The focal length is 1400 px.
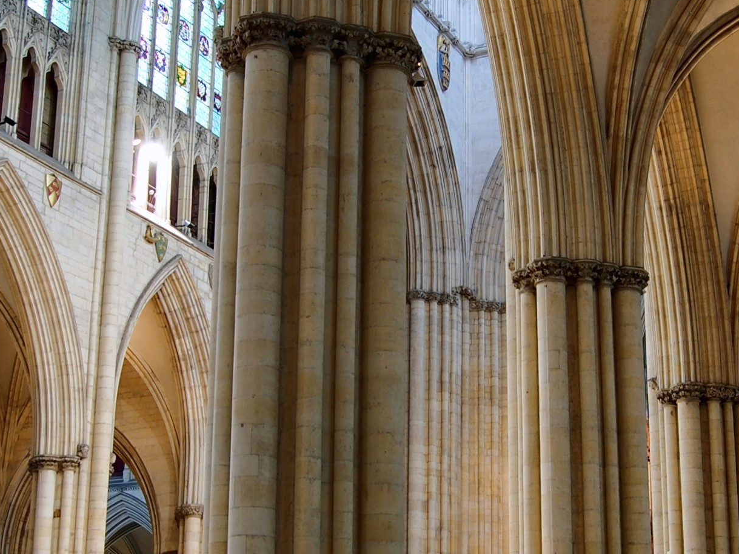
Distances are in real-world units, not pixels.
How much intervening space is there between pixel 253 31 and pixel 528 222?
677cm

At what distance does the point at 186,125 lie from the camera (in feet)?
93.1

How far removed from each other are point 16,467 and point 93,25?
36.6 feet

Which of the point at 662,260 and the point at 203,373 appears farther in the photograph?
the point at 203,373

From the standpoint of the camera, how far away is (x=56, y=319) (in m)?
24.5

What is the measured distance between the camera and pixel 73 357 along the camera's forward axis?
970 inches

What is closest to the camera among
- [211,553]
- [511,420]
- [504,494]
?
[211,553]

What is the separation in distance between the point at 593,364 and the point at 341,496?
22.3 feet

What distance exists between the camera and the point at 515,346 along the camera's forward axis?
17.6 metres

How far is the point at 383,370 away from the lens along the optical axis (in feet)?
37.6

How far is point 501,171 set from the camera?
101 feet

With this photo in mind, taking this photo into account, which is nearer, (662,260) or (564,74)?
(564,74)

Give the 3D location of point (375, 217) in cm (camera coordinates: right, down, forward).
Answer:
(6, -50, 1188)

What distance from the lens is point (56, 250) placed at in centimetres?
2438

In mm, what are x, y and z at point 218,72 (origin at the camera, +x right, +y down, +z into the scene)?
(-3176, -4322, 30143)

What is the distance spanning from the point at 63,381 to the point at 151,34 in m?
7.38

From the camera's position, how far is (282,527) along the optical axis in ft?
35.5

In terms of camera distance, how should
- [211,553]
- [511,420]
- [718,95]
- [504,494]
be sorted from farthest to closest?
[504,494], [718,95], [511,420], [211,553]

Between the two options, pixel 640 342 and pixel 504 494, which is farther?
pixel 504 494

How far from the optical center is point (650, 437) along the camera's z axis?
92.0ft

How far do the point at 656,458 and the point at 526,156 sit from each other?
27.5 ft

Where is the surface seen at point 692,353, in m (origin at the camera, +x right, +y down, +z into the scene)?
(5.58, 1.31, 23.80)

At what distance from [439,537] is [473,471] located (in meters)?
1.70
